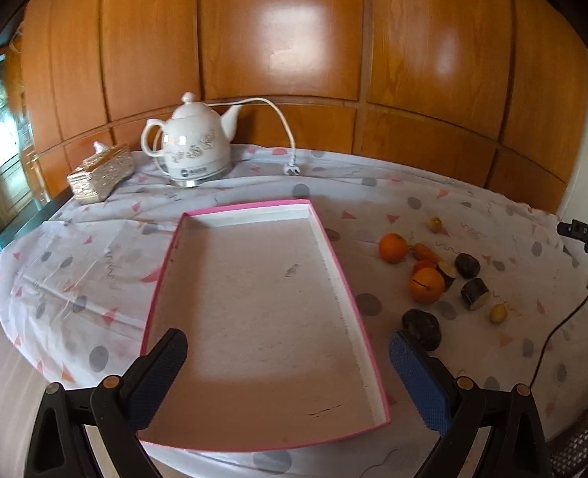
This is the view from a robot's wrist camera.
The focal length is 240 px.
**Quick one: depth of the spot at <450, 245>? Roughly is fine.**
About 35 centimetres

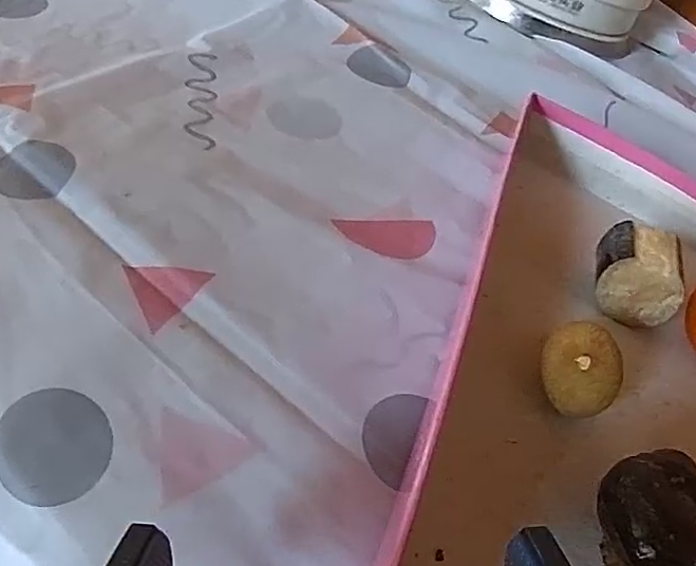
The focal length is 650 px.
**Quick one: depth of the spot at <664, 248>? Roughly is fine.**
About 21 centimetres

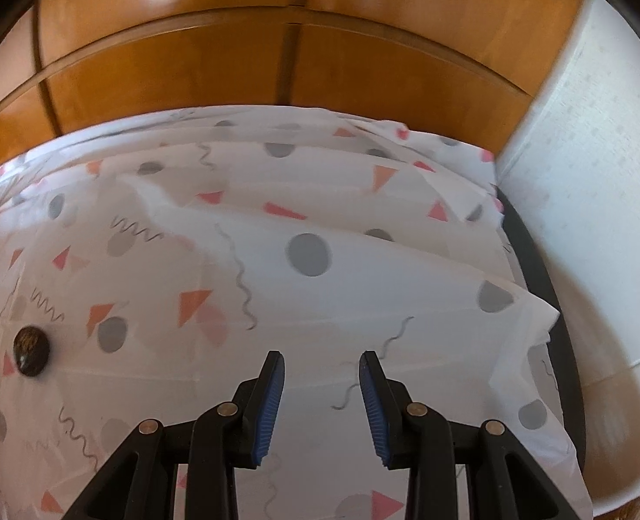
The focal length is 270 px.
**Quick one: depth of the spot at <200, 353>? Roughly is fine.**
About 16 centimetres

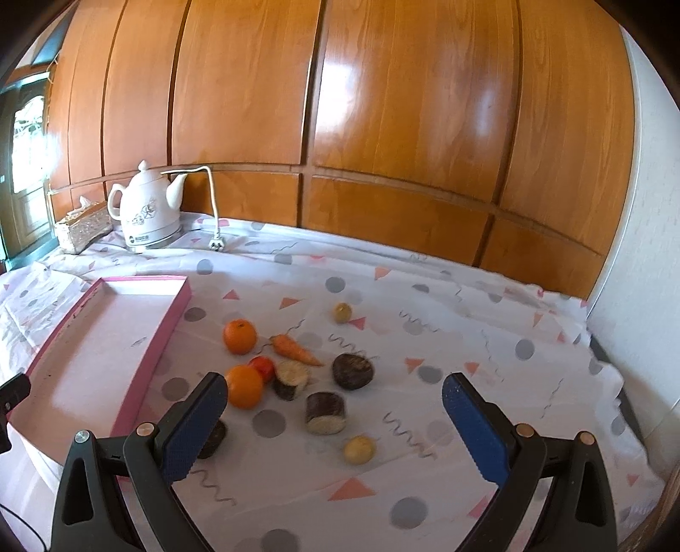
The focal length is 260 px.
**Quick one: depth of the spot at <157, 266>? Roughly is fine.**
About 39 centimetres

